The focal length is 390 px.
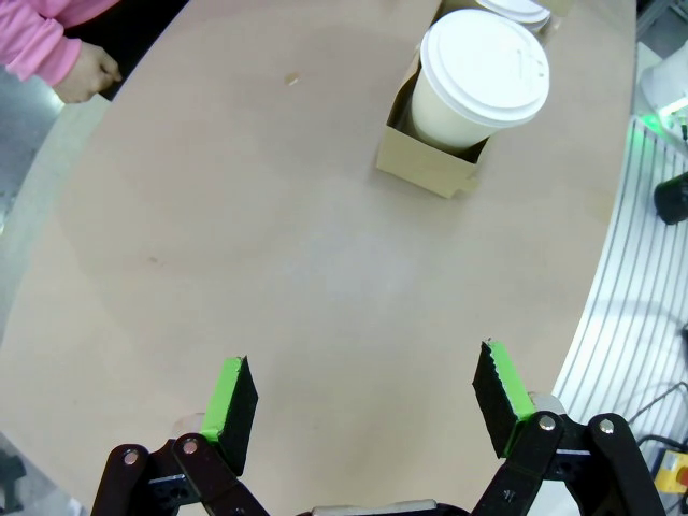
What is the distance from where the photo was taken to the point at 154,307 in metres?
0.367

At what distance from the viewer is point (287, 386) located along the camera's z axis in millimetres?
357

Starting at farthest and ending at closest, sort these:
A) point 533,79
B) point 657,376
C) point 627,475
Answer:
1. point 657,376
2. point 533,79
3. point 627,475

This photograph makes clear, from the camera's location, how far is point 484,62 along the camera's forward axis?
213 mm

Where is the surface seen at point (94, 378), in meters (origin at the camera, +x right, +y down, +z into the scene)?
(-0.274, 0.127, 0.355)

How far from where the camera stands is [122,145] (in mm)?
391

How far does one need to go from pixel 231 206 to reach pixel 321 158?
104 millimetres

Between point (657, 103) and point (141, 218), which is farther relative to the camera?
point (657, 103)

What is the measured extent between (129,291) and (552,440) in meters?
0.400

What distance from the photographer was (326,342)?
364mm

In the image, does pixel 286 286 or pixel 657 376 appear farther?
pixel 657 376

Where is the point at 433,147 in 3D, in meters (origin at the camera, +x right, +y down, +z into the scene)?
(0.073, -0.094, 0.301)

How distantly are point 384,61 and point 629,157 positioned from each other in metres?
0.487

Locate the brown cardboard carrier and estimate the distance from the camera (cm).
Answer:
(430, 173), 34.1 cm

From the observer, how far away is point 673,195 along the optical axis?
0.497 metres

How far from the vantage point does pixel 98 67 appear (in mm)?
437

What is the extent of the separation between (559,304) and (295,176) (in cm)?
30.8

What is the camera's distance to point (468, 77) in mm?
212
